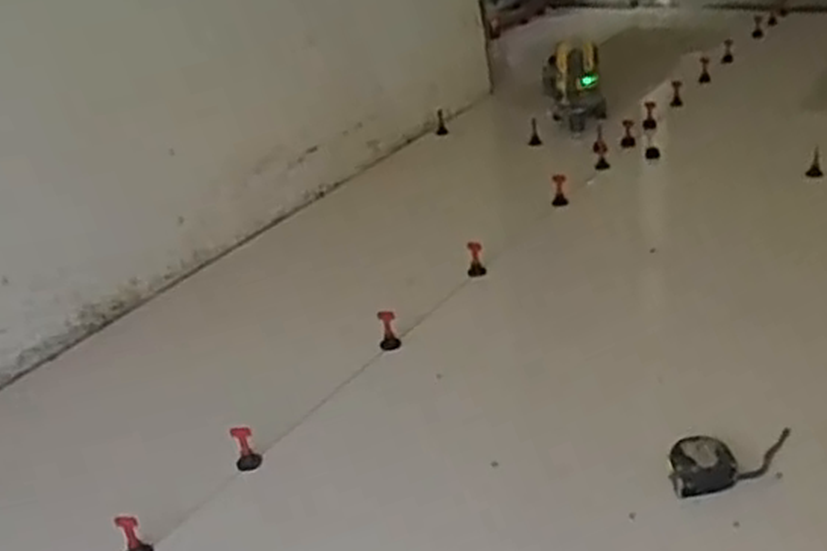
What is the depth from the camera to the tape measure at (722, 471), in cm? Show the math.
Edge pixels: (668, 456), (782, 447)
Real size across the line of sight ~ 12.8 cm
Apparent size = sqrt((782 - 668)**2 + (456 - 447)**2) = 114 px
Focal length ~ 920 px
Depth = focal length * real size / apparent size = 920 * 12.8 / 114 = 103.3 cm
